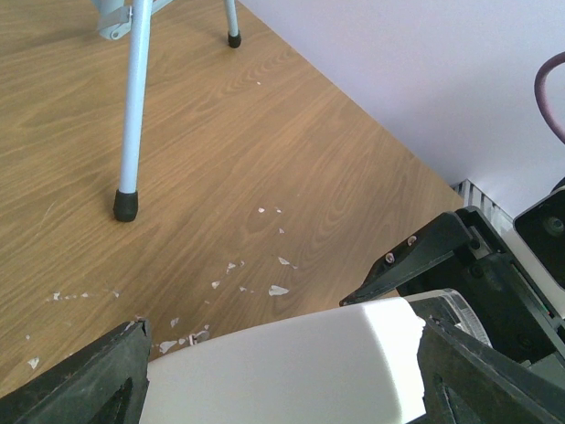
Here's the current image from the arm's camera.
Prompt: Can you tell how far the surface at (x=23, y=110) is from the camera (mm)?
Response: 311 mm

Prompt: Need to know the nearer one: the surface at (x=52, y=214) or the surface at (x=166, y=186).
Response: the surface at (x=52, y=214)

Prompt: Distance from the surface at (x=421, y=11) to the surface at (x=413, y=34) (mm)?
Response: 34 mm

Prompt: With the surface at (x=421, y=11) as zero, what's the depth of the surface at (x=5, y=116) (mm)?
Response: -253 mm

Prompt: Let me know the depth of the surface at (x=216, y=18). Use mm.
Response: 550 mm

